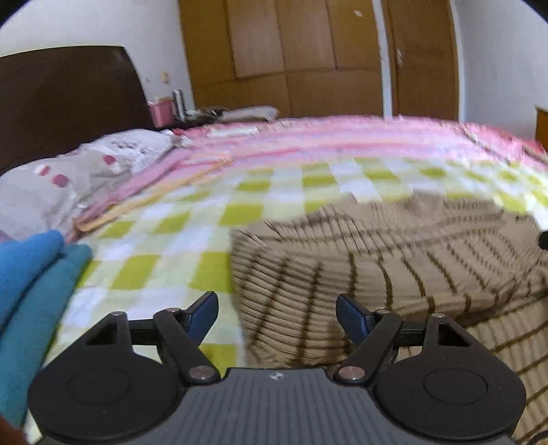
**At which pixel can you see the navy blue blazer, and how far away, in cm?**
The camera can't see the navy blue blazer from here.

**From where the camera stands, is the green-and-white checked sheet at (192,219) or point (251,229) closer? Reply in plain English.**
Of point (251,229) and the green-and-white checked sheet at (192,219), the one nearer the lens is point (251,229).

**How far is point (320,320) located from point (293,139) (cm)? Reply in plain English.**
Between point (320,320) and point (293,139), the distance is 68.7 centimetres.

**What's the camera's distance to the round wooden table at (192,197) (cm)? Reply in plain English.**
I can't find the round wooden table in this picture.

